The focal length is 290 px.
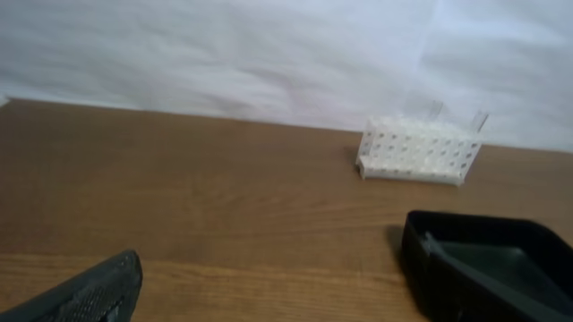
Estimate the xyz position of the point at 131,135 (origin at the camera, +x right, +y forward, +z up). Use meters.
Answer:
(-0.267, 0.514, 0.047)

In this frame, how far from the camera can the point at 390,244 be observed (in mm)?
355

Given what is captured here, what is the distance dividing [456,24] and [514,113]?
0.847 feet

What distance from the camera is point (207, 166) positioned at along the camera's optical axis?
0.457m

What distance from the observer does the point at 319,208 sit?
0.399 metres

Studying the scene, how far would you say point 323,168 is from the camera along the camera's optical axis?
1.614 ft

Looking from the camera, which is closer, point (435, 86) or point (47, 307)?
point (47, 307)

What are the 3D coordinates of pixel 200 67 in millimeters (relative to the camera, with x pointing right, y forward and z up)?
(-160, 570, 187)

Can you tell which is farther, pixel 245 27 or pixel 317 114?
pixel 317 114

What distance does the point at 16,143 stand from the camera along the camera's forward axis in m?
0.450

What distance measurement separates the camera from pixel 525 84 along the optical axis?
0.600 meters

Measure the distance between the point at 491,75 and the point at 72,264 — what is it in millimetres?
759

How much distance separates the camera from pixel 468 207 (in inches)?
17.46

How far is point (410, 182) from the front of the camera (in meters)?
0.486

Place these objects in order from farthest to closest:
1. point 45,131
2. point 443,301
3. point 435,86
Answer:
point 435,86 > point 45,131 > point 443,301

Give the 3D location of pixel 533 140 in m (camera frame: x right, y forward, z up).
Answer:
(0.589, 0.671, 0.050)

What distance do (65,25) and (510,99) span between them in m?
0.903

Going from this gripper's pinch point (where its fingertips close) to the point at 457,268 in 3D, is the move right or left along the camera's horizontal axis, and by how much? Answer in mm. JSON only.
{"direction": "right", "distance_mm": 51}

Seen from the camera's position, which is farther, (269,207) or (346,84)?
(346,84)

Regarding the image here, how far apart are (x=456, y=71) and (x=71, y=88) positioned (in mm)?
787

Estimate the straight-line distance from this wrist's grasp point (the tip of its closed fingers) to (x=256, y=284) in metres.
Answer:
0.209

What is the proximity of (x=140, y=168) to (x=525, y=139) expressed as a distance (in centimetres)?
81.6

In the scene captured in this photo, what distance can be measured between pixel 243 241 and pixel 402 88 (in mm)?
465

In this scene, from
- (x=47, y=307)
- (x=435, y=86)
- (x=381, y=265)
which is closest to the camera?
(x=47, y=307)

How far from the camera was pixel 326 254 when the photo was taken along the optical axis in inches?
12.98

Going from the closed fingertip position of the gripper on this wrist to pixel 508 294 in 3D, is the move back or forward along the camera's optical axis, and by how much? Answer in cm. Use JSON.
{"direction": "back", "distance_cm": 2.9}

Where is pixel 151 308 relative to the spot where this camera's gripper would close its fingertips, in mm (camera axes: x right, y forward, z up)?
(-114, 157, -93)
